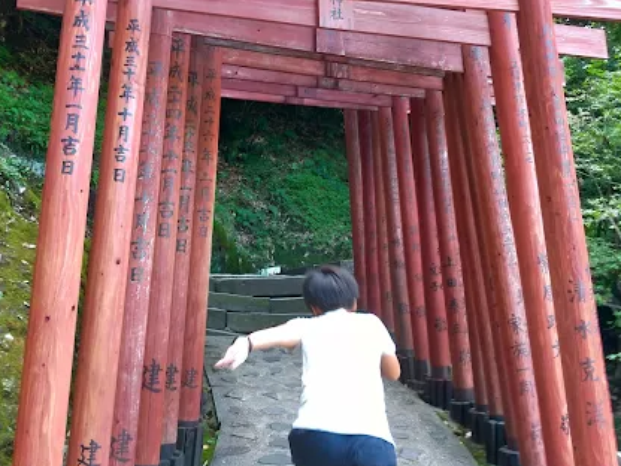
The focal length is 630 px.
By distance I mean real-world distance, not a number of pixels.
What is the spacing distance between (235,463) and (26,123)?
837 centimetres

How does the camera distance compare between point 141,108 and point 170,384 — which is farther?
point 170,384

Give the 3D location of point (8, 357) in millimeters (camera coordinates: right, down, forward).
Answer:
(-2270, 932, 4751)

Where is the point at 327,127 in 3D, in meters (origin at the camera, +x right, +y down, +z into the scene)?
(0.49, -3.07, 18.21)

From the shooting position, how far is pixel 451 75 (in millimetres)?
5754

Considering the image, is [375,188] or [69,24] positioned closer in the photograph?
[69,24]

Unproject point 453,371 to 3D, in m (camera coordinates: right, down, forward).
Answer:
(1.53, 1.48, 6.97)

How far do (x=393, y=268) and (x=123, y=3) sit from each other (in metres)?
5.36

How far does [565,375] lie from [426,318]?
4068 millimetres

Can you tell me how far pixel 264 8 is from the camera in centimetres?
454

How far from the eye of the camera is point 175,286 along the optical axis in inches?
199

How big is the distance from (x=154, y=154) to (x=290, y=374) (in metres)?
4.33

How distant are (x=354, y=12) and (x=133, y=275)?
7.74 ft

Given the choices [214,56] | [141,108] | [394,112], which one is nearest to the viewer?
[141,108]

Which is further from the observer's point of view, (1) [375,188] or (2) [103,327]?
(1) [375,188]

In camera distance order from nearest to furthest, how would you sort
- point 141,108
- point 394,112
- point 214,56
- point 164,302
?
point 141,108
point 164,302
point 214,56
point 394,112

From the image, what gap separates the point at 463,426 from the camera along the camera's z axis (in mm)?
6697

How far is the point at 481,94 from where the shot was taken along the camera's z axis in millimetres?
5230

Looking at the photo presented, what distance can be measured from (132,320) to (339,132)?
14.8 m

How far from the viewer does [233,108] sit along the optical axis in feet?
56.3

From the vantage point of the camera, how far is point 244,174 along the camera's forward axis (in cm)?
1667

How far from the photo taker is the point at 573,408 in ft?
12.1

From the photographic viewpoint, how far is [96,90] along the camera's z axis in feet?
10.1
